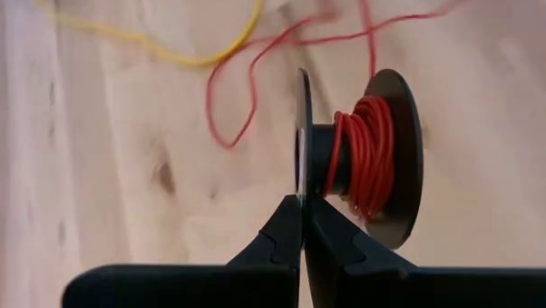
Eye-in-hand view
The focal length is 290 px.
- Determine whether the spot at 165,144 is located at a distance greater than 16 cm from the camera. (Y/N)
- Y
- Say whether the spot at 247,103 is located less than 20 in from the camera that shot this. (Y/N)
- Y
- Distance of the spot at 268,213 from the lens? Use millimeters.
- 207 mm
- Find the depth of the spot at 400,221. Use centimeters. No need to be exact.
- 10 cm
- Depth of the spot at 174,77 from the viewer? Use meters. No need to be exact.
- 0.25 m
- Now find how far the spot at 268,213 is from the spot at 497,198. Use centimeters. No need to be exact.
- 15 cm
